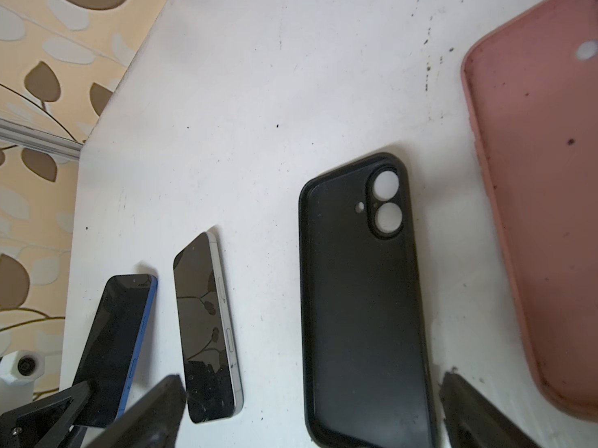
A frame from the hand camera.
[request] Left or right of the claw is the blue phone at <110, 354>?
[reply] left
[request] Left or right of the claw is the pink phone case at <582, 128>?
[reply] right
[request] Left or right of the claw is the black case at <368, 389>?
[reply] right
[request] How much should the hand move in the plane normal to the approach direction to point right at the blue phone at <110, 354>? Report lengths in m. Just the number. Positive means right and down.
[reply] -0.220, 0.158
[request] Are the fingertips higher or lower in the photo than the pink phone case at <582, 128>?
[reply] lower
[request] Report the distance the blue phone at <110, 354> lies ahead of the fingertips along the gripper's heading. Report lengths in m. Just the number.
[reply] 0.154
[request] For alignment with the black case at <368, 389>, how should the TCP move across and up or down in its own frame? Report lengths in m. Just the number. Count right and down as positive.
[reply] 0.032, 0.047
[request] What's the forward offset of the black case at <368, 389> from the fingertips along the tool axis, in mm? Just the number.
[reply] 34
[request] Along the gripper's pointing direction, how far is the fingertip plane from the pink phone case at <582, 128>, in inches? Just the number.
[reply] 2.0
